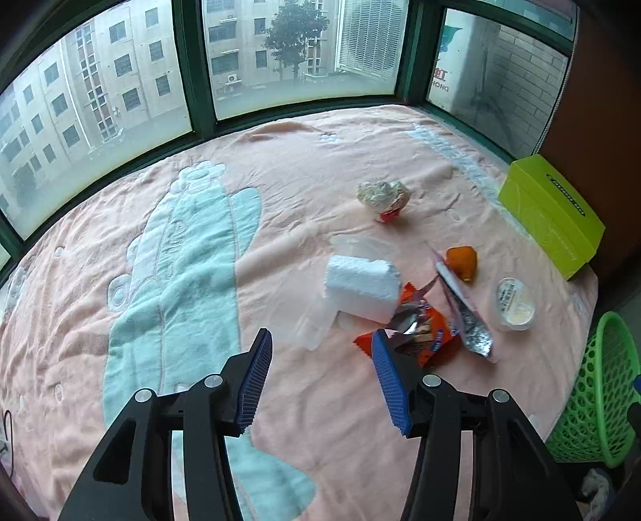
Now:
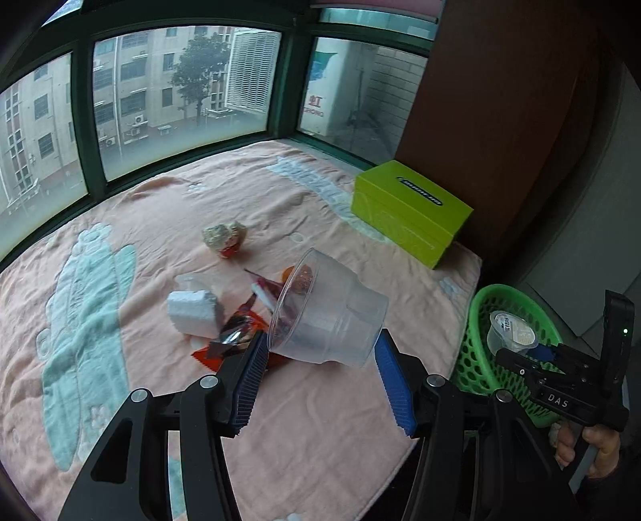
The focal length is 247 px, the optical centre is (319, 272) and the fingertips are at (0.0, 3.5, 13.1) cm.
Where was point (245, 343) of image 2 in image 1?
[424, 335]
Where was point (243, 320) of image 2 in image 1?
[419, 305]
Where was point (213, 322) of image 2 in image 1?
[394, 304]
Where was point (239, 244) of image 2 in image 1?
[400, 209]
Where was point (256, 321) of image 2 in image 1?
[435, 308]
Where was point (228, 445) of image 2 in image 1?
[368, 454]
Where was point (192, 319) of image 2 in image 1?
[362, 295]
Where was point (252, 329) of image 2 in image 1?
[430, 319]
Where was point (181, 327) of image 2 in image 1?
[338, 302]
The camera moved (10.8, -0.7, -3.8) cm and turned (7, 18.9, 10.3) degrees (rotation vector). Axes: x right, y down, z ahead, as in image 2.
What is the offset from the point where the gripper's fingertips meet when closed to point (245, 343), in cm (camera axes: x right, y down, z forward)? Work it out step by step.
In image 1: (424, 335)
Lens distortion: too large to triangulate
Depth ≈ 23.6 cm
Right of the camera ≈ -7.5 cm
Down from the camera ≈ 7.2 cm
Offset = (right, down, depth) − fingertips = (-7.5, 7.2, 23.6) − (0.0, 3.5, 13.1) = (-7.5, 3.7, 10.5) cm
Between the fingers? no
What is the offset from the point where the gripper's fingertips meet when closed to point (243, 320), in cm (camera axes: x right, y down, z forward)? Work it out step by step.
In image 1: (419, 305)
Lens distortion: too large to triangulate
Depth ≈ 25.6 cm
Right of the camera ≈ -8.3 cm
Down from the camera ≈ 5.1 cm
Offset = (right, down, depth) − fingertips = (-8.3, 5.1, 25.6) − (0.0, 3.5, 13.1) = (-8.3, 1.6, 12.5) cm
Between the fingers? no
